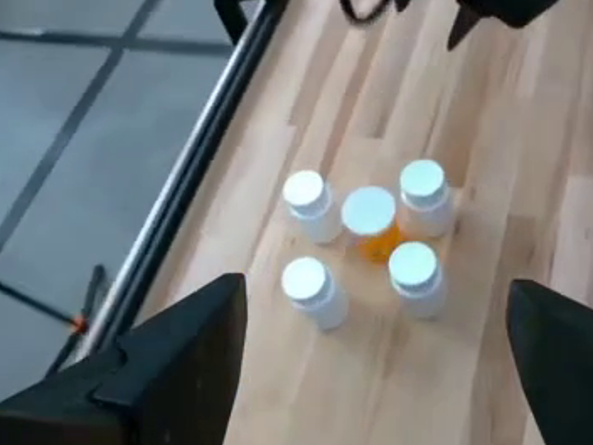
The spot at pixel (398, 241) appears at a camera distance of 47.6 cm.
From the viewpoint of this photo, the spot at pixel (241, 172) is 58.9 cm away.
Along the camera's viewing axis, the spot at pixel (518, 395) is 40.1 cm out.
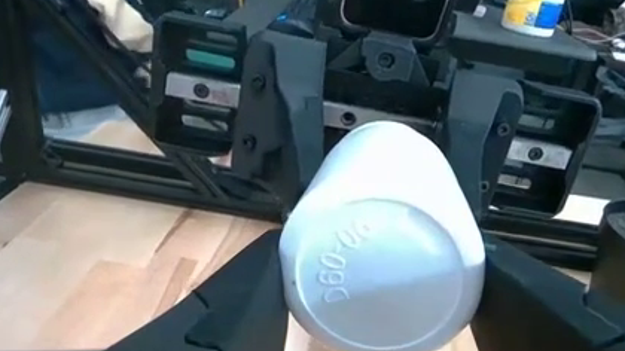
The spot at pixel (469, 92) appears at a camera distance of 17.4 cm.
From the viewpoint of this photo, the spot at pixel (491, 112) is 17.0 cm away.
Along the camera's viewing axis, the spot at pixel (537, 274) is 7.9 cm out.
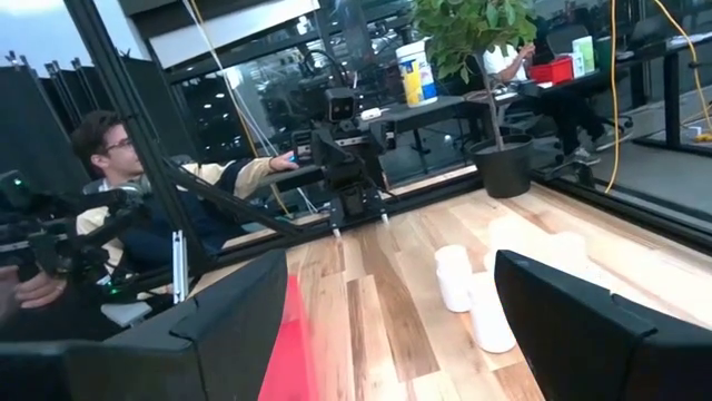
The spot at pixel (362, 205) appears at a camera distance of 77.4 cm.
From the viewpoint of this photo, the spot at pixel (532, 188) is 70.1 cm away.
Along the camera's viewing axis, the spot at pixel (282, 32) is 335.8 cm out.
